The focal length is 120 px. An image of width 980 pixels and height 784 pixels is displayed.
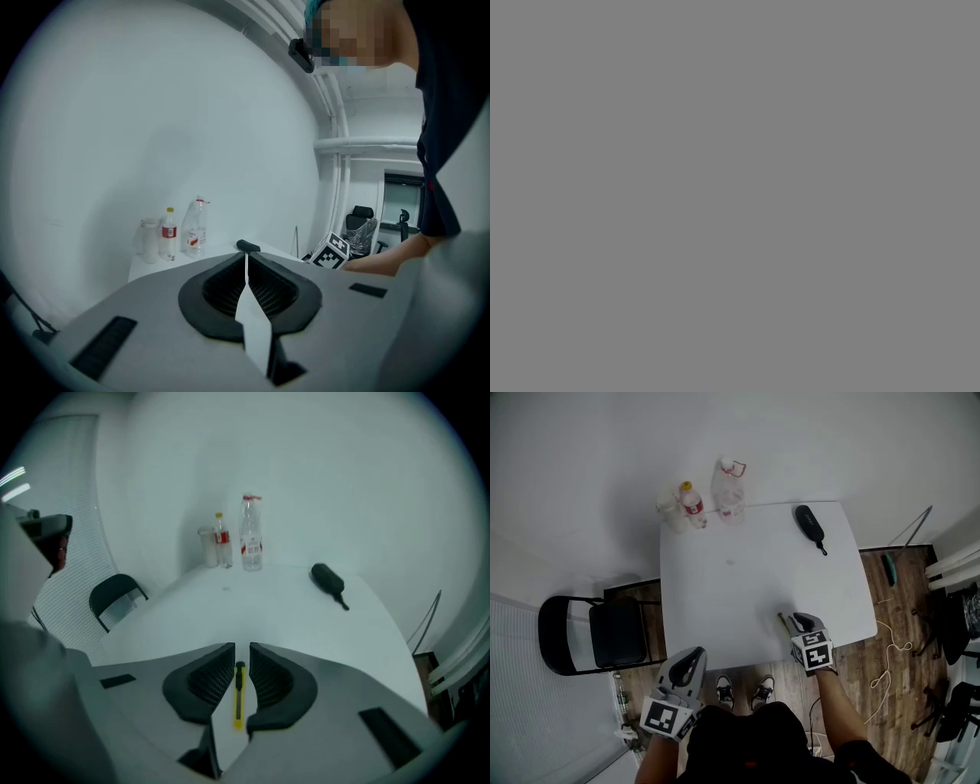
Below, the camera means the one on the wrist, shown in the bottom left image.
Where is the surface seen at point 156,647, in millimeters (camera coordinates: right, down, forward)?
(-208, 146, 210)

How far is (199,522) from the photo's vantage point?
0.54 m

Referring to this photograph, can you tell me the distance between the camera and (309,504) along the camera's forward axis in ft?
1.18

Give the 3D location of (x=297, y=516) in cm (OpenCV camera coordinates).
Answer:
(21.1, -27.6, 40.3)

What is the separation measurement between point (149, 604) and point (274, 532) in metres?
0.57

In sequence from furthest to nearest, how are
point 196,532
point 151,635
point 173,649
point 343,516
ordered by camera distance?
point 196,532, point 343,516, point 151,635, point 173,649

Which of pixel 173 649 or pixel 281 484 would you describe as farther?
pixel 281 484

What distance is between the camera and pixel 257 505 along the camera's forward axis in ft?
1.29

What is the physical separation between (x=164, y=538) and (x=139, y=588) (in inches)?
19.51

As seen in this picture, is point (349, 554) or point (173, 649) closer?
point (173, 649)

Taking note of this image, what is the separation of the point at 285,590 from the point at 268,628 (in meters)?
0.16

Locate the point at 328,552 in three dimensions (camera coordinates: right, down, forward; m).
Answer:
(0.363, -0.141, 0.427)

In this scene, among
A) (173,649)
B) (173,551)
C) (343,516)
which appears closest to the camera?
(173,649)

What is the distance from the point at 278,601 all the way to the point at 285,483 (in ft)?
1.45

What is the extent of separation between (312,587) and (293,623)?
0.19m

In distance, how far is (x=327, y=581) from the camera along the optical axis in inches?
12.91

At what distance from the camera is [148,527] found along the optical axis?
0.64 metres

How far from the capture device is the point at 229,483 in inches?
15.86

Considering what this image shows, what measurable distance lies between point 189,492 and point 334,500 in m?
0.67

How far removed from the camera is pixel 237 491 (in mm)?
416

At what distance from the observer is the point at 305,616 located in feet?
0.88

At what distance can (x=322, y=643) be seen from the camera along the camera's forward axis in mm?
199

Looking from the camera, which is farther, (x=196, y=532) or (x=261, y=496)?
(x=196, y=532)
